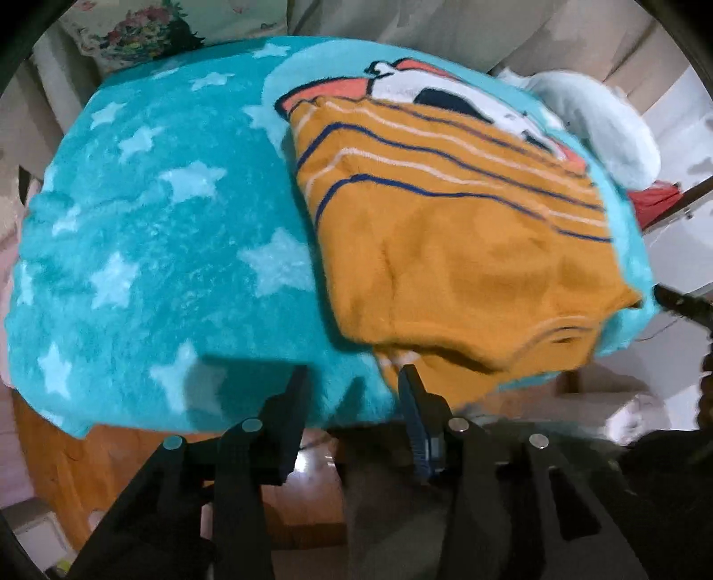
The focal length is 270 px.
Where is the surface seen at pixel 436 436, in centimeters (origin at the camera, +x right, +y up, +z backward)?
(2.5, -4.2, -7.5)

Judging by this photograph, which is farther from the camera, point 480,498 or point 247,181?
point 247,181

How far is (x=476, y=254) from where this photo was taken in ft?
0.573

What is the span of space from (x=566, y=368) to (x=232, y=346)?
302 millimetres

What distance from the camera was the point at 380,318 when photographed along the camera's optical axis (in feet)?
0.531

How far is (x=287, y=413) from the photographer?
0.084 m

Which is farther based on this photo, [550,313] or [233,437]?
[550,313]

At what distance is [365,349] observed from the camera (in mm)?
195

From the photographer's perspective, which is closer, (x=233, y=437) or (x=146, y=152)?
(x=233, y=437)

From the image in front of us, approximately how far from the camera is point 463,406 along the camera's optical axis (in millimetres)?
199

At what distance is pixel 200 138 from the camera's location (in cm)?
20.0

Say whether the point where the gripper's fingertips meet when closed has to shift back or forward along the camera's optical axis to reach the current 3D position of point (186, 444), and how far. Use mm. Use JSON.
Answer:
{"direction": "back", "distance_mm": 64}

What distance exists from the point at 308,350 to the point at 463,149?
212 millimetres

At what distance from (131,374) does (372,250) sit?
7.94 inches

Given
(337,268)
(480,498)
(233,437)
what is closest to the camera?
(480,498)

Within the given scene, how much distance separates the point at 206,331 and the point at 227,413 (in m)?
0.059

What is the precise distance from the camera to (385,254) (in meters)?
0.172

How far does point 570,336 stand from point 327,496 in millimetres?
1070

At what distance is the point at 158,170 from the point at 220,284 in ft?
0.457

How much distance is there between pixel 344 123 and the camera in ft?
0.575

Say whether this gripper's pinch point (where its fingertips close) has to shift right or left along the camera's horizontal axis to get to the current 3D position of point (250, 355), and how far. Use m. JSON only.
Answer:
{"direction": "left", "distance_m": 0.072}

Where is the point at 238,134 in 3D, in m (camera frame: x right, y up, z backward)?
(-0.111, 0.157, -0.209)

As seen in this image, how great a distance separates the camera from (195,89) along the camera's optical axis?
209mm

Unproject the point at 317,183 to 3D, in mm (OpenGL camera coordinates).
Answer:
(-26, 80, -176)

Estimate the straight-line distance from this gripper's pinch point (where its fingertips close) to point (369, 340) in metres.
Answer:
0.034

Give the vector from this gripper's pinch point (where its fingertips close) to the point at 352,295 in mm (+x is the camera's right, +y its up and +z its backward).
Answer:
(-2, 38, -34)

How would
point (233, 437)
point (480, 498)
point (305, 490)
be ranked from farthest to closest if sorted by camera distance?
point (305, 490)
point (233, 437)
point (480, 498)
